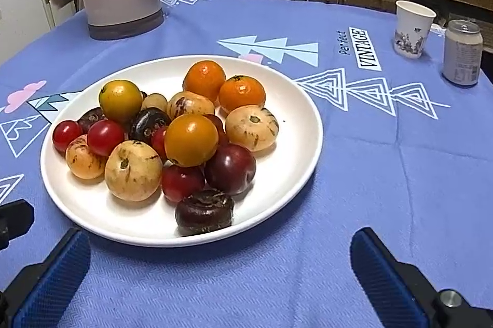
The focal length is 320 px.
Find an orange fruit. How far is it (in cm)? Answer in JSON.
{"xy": [240, 90], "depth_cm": 30.4}
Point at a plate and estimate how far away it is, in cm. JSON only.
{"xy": [145, 224], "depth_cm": 23.2}
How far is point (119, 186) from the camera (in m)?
0.230
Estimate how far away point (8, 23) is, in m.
1.206
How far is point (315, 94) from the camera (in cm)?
37.3
